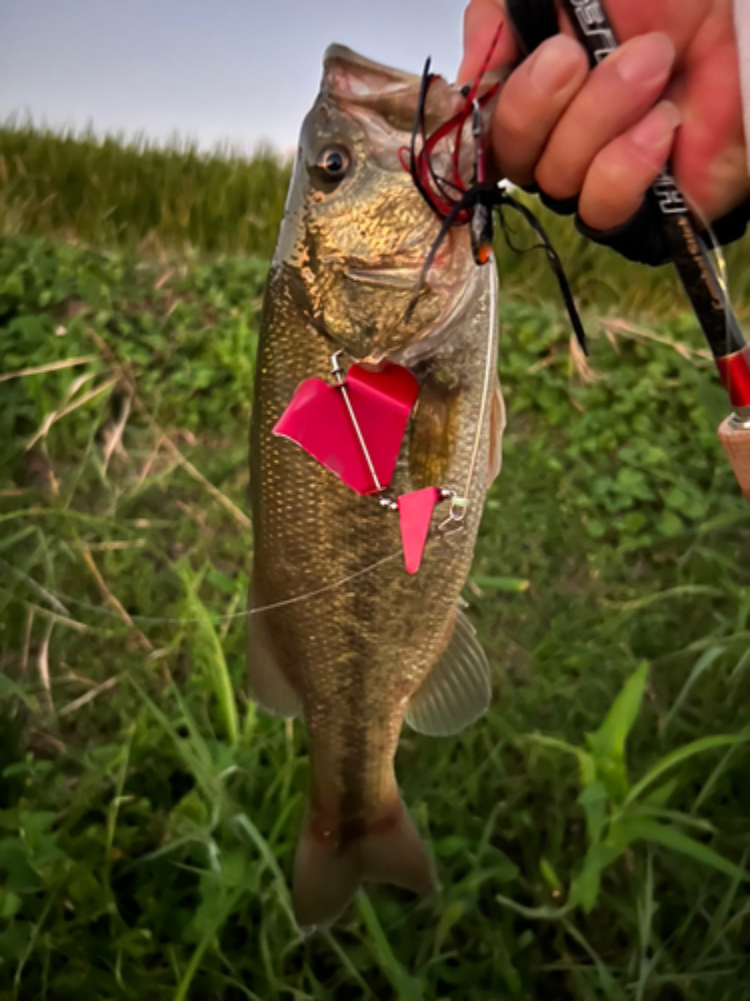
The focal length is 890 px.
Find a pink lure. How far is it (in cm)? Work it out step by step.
Position in the image: (339, 429)
Edge pixels: (275, 433), (419, 391)
Span in pixels = √((419 - 275)² + (433 - 391)²) = 150 px
Actual span ≈ 5.0 cm
Depth = focal length × actual span / span in pixels = 890 × 5.0 / 150 = 29.7 cm
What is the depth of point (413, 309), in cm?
31.0
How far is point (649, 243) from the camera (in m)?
0.32
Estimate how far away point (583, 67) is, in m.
0.28
